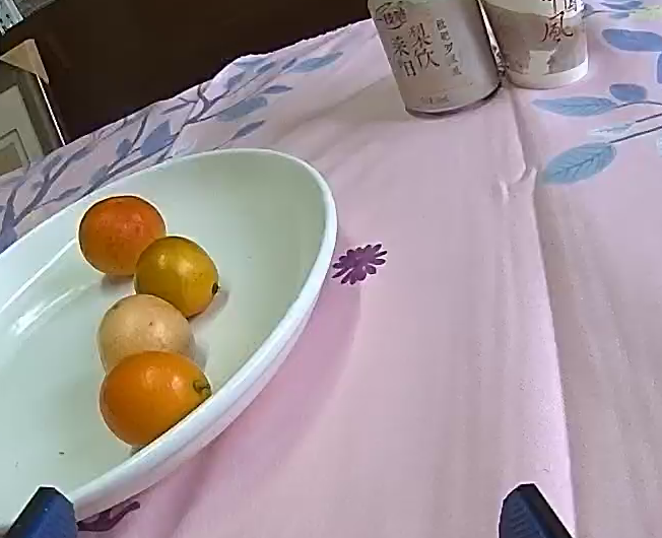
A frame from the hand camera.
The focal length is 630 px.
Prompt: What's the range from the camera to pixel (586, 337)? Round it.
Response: Depth: 20cm.

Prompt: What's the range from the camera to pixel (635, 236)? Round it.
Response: Depth: 22cm.

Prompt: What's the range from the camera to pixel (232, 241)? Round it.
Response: Depth: 32cm.

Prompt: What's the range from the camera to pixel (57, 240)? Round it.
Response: Depth: 37cm.

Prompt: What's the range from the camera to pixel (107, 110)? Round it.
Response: Depth: 117cm.

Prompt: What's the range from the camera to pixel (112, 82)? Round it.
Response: Depth: 115cm.

